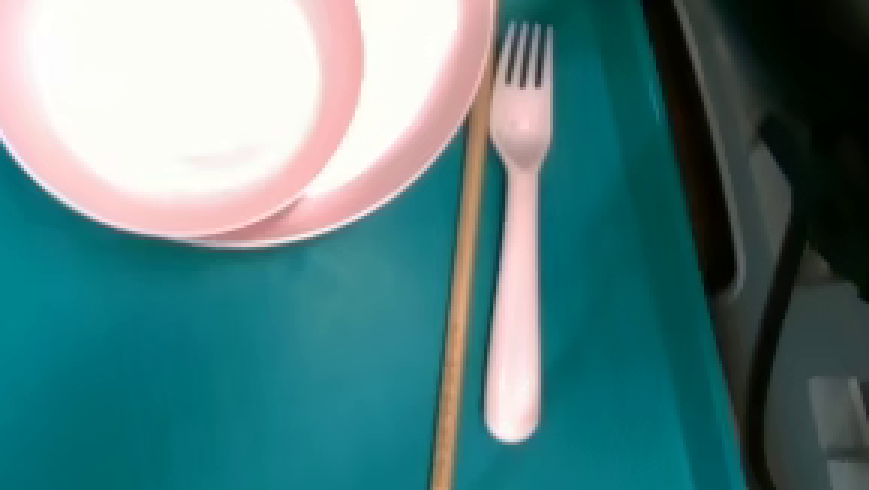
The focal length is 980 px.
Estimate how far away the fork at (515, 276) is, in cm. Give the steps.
Actual size: about 16.2 cm
Edges: (510, 443), (525, 25)
Apparent size = sqrt((525 - 510)^2 + (443 - 25)^2) = 418 px
Distance from the camera = focal length * actual size / apparent size = 980 * 16.2 / 418 = 38.0 cm
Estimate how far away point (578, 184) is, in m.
0.391
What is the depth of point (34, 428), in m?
0.337
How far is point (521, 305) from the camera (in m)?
0.373
